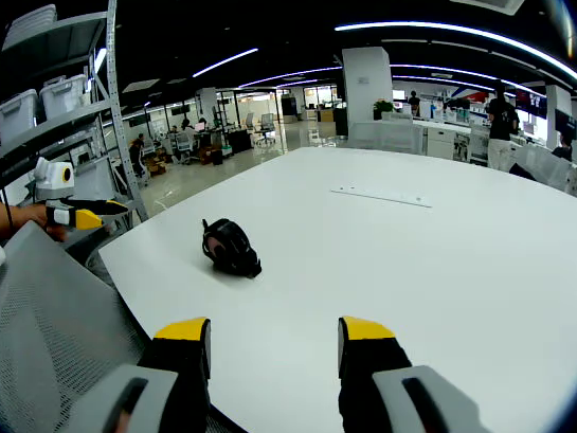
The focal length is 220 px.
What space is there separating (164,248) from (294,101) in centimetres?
551.1

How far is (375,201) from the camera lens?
0.557 meters

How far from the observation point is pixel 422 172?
0.734m

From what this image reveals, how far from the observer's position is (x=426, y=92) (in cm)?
487.9

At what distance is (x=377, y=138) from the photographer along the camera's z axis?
3.631ft

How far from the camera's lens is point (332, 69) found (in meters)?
4.775

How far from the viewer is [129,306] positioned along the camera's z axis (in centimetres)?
29.8

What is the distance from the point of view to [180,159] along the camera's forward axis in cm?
470.2

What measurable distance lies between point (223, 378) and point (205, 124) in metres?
5.668

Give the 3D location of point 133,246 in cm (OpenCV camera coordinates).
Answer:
(-39.8, 7.8, 47.8)

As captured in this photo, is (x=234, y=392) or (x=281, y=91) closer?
(x=234, y=392)

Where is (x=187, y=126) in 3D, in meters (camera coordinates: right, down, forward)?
(-2.408, -2.184, 4.730)

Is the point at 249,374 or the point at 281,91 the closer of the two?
the point at 249,374

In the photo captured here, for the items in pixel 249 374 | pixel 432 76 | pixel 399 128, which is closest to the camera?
pixel 249 374

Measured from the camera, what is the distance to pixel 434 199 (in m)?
0.527

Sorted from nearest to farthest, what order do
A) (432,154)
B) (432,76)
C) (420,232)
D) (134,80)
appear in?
(420,232) → (432,154) → (134,80) → (432,76)

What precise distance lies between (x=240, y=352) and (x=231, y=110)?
5870 mm

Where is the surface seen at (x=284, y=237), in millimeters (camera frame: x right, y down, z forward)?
(-8, 43, 456)

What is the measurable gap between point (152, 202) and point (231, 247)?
3120 millimetres

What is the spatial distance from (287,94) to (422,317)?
5.921 meters

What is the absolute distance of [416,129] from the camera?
3.168 ft

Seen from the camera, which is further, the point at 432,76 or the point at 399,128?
the point at 432,76

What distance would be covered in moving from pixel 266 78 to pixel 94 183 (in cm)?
525.4
